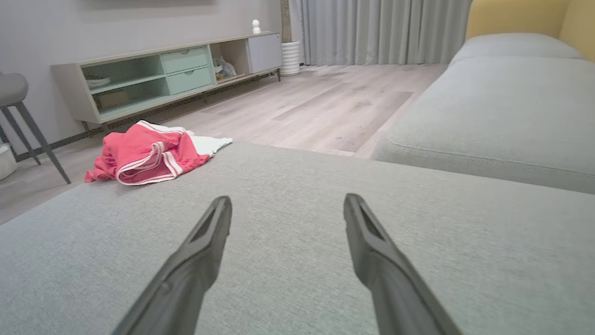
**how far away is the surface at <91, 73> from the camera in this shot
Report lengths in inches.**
72.0 inches

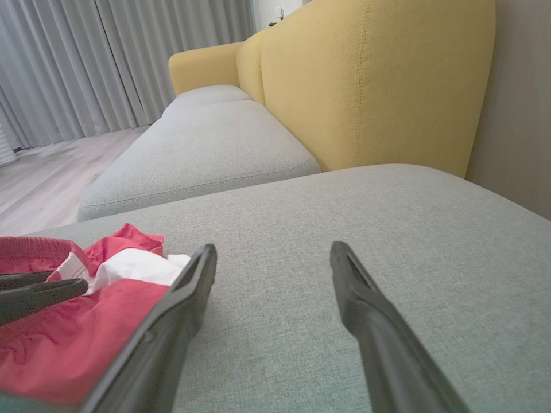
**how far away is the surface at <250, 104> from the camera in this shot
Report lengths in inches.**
53.6 inches

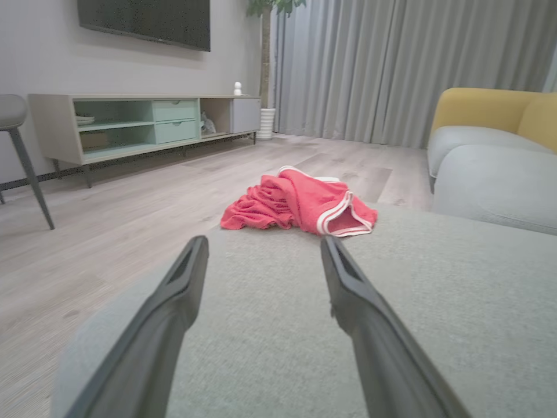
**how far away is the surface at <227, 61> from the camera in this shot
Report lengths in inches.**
116.0 inches

